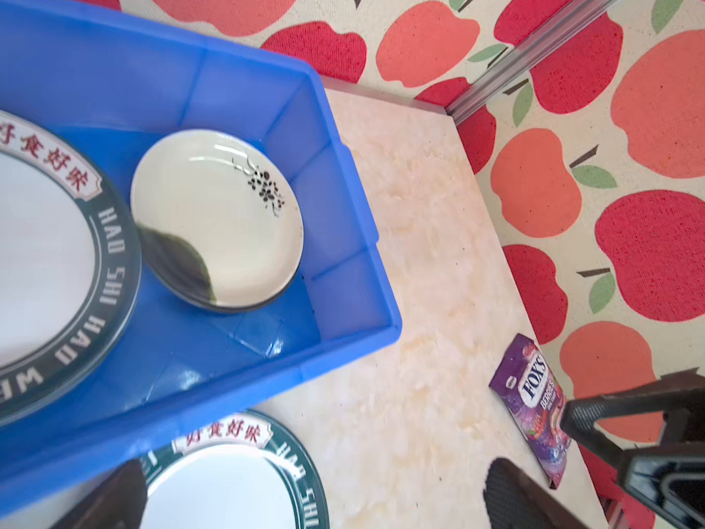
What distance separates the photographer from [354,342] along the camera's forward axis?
0.25 m

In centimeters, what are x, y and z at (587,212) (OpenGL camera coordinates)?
(38.7, 8.0, -63.0)

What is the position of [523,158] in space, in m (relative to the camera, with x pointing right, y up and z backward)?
(0.312, 0.184, -0.693)

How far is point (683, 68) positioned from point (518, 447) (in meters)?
0.54

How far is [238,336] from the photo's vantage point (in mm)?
291

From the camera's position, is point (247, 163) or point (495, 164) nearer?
point (247, 163)

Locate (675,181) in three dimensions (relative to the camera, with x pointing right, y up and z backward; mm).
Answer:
(457, 109, -554)

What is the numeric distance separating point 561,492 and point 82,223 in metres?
0.67

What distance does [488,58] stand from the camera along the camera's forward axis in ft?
2.15

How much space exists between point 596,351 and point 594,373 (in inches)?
1.46

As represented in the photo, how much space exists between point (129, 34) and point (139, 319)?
7.10 inches

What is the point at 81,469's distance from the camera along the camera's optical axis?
0.13m

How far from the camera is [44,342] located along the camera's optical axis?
18.8 centimetres

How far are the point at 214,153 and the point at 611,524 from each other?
31.13 inches

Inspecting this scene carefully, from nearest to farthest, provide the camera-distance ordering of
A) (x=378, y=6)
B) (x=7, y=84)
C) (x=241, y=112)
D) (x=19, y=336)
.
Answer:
(x=19, y=336), (x=7, y=84), (x=241, y=112), (x=378, y=6)

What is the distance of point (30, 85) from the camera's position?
0.21m

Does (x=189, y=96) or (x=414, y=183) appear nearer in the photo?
(x=189, y=96)

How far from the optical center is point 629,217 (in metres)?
0.59

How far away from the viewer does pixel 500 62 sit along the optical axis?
674mm

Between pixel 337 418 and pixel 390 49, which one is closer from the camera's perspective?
pixel 337 418

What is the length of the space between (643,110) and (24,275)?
29.99 inches

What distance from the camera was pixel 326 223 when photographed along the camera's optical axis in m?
0.32

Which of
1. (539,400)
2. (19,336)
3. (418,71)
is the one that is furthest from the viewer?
(418,71)
